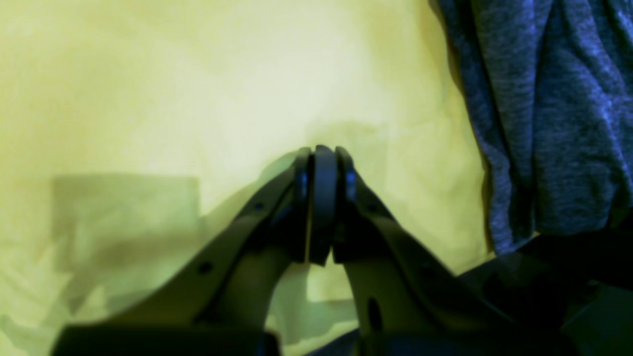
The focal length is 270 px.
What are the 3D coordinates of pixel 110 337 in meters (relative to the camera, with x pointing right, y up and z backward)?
(-0.030, -0.022, -0.038)

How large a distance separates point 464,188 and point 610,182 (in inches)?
3.85

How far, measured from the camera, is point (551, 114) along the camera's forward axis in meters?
0.167

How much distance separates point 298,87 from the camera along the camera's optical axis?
4.79 inches

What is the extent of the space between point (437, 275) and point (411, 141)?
10.0 centimetres

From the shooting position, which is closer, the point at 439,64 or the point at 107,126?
the point at 107,126

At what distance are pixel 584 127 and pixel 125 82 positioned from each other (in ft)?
0.804

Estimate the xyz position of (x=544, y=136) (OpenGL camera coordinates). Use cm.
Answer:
(14.2, 2.8, -17.0)

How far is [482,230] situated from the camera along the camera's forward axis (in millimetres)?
186

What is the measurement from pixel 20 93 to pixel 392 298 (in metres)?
0.137

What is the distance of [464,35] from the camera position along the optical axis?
0.475ft

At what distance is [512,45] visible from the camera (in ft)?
0.465

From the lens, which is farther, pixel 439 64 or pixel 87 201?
pixel 439 64

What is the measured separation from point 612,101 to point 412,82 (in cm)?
14.7

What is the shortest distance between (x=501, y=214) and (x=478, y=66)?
0.315ft

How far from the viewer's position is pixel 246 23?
10.8 centimetres

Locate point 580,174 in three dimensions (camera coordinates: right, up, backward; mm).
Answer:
(168, 4, -172)

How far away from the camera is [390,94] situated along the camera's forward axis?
13.8cm

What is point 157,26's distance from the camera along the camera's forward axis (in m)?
0.099

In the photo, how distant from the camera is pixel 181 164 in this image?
112 mm

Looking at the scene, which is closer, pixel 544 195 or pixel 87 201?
pixel 87 201
